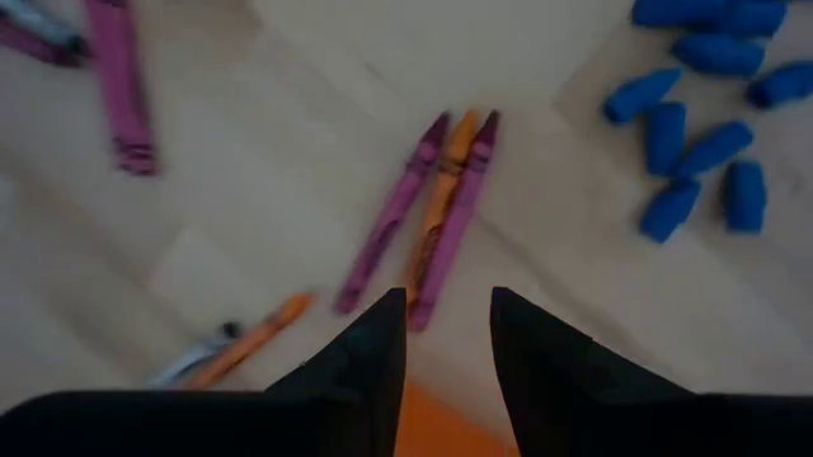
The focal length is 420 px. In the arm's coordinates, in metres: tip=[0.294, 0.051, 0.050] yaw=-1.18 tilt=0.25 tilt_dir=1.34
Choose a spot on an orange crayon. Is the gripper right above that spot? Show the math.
Orange crayon: at (452, 160)
Where the gripper would land: (466, 245)
Offset right in the image ≈ -0.006 m
Offset up in the image ≈ 0.034 m
Image right, in the arm's axes = (cos(yaw), sin(yaw)) = (cos(-1.18), sin(-1.18)) = (0.381, -0.925)
Image up, in the arm's axes = (-sin(yaw), cos(yaw)) = (0.925, 0.381)
Move = offset right × image right + offset up × image up = -0.006 × (0.381, -0.925) + 0.034 × (0.925, 0.381) = (0.029, 0.019) m
Goal = tip + move = (0.294, 0.051) + (0.029, 0.019) = (0.323, 0.070) m
Length of the move = √(0.029² + 0.019²) = 0.035 m
Lined up (within 0.02 m)? 0.035 ≥ 0.02, so no
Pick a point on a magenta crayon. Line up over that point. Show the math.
Magenta crayon: at (122, 102)
Where the gripper would land: (466, 245)
Offset right in the image ≈ -0.144 m
Offset up in the image ≈ 0.056 m
Image right, in the arm's axes = (cos(yaw), sin(yaw)) = (cos(-1.18), sin(-1.18)) = (0.381, -0.925)
Image up, in the arm's axes = (-sin(yaw), cos(yaw)) = (0.925, 0.381)
Move = offset right × image right + offset up × image up = -0.144 × (0.381, -0.925) + 0.056 × (0.925, 0.381) = (-0.003, 0.155) m
Goal = tip + move = (0.294, 0.051) + (-0.003, 0.155) = (0.291, 0.206) m
Length of the move = √((-0.003)² + 0.155²) = 0.155 m
Lined up before the move (within 0.02 m)? 0.155 ≥ 0.02, so no
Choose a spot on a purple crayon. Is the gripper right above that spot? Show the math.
Purple crayon: at (427, 152)
Where the gripper would land: (466, 245)
Offset right in the image ≈ -0.015 m
Offset up in the image ≈ 0.037 m
Image right, in the arm's axes = (cos(yaw), sin(yaw)) = (cos(-1.18), sin(-1.18)) = (0.381, -0.925)
Image up, in the arm's axes = (-sin(yaw), cos(yaw)) = (0.925, 0.381)
Move = offset right × image right + offset up × image up = -0.015 × (0.381, -0.925) + 0.037 × (0.925, 0.381) = (0.029, 0.028) m
Goal = tip + move = (0.294, 0.051) + (0.029, 0.028) = (0.323, 0.079) m
Length of the move = √(0.029² + 0.028²) = 0.040 m
Lined up (within 0.02 m)? 0.040 ≥ 0.02, so no
